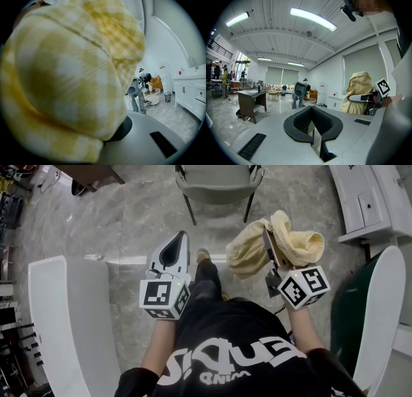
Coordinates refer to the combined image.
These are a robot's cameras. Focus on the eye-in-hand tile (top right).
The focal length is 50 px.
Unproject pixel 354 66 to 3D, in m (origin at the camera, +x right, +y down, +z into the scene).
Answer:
(1.738, -0.606, 1.475)

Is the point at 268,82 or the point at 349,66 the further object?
the point at 268,82

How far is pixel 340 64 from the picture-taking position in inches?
73.26

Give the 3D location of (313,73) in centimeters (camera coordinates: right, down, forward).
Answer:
(29.4, -75.4, 418.6)

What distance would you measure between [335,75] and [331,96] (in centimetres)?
104.1

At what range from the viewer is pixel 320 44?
1614 millimetres

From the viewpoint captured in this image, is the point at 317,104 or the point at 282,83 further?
the point at 282,83

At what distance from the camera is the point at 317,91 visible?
3.33m

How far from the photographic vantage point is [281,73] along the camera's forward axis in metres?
4.62

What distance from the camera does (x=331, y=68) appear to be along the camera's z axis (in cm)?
236.4

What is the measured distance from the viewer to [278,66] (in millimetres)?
4395

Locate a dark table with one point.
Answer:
(254,99)

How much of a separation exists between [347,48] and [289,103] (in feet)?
12.46

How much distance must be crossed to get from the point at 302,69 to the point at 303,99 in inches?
155.13

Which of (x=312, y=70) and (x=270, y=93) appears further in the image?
(x=312, y=70)

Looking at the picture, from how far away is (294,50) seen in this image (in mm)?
2482

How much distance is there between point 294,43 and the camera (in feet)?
6.10

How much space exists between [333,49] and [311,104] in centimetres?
268.4
